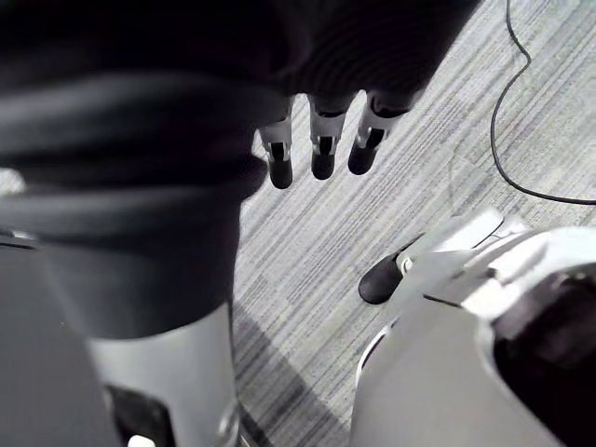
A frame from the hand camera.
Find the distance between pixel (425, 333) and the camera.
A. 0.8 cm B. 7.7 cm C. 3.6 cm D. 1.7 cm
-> B. 7.7 cm
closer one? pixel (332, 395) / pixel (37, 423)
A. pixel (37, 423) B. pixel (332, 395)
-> A. pixel (37, 423)
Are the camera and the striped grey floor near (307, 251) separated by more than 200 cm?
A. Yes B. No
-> B. No
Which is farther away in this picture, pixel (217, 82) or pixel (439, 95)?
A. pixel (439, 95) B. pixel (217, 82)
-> A. pixel (439, 95)
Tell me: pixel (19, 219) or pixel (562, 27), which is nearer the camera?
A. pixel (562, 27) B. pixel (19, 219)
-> B. pixel (19, 219)
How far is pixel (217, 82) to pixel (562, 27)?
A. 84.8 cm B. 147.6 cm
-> A. 84.8 cm
